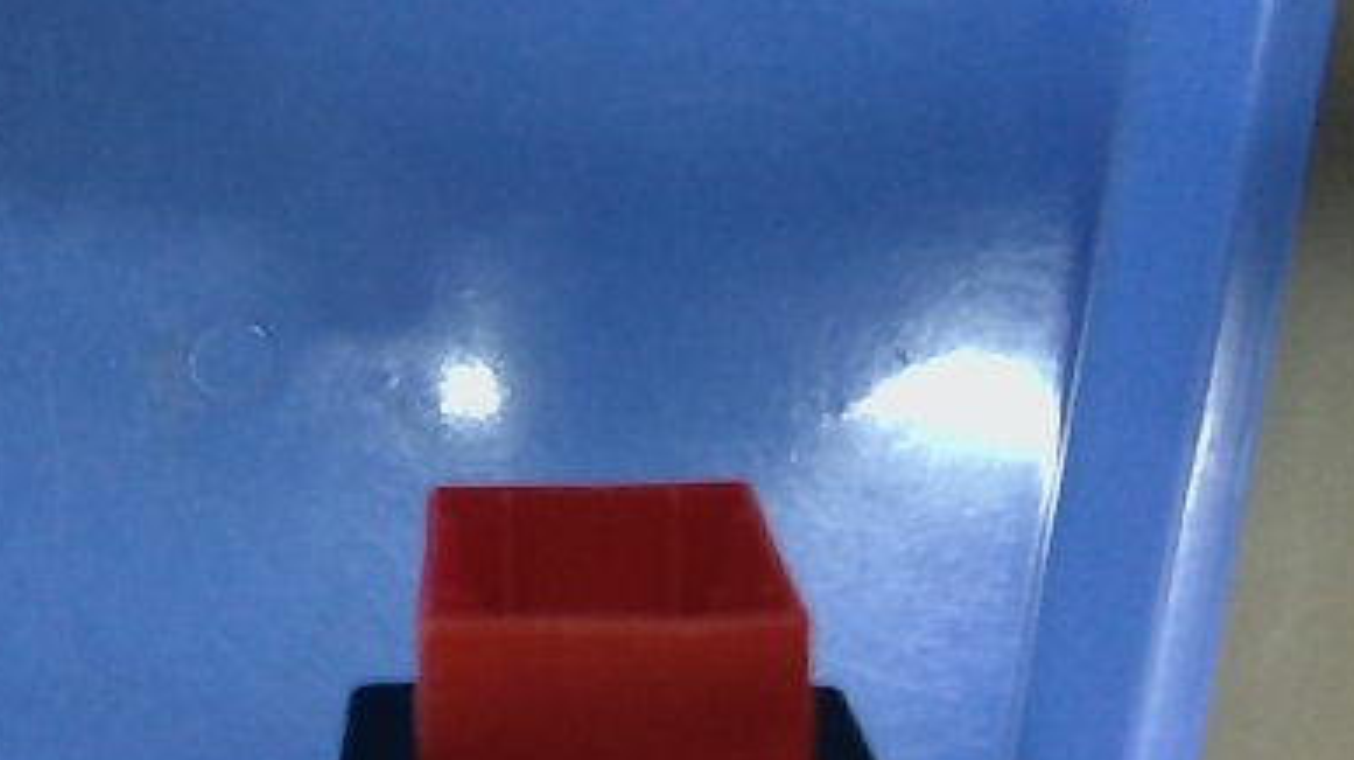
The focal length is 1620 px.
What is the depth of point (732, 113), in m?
0.32
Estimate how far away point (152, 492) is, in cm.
32.0
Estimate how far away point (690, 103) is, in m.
0.32
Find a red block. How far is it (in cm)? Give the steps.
Pixel: (614, 688)
Edges: (418, 752), (813, 752)
Span in pixels = 813 - 418 = 395 px
Real span ≈ 3.3 cm
Depth = focal length · real span / span in pixels = 1620 · 3.3 / 395 = 13.5 cm
